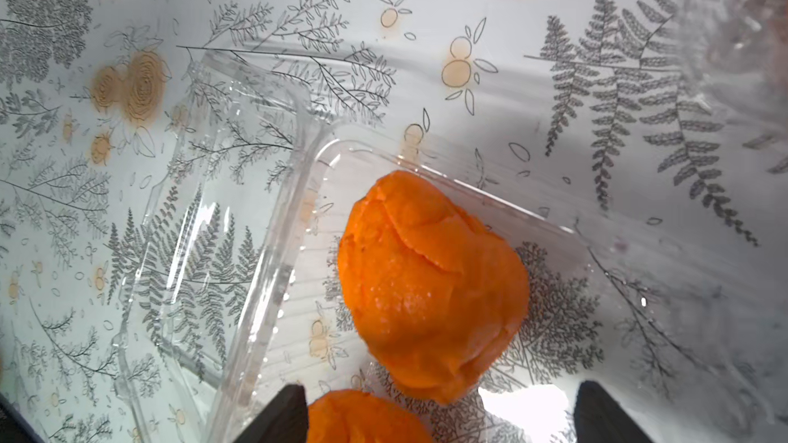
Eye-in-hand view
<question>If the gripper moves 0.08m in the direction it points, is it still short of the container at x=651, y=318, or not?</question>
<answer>No.</answer>
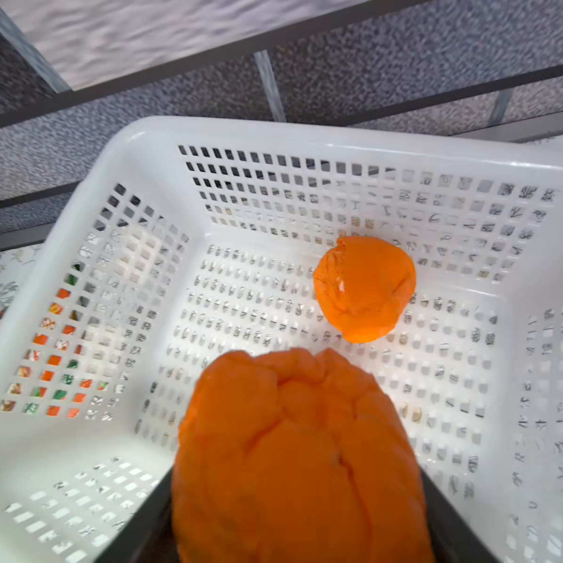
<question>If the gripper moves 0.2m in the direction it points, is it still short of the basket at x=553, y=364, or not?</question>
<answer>No.</answer>
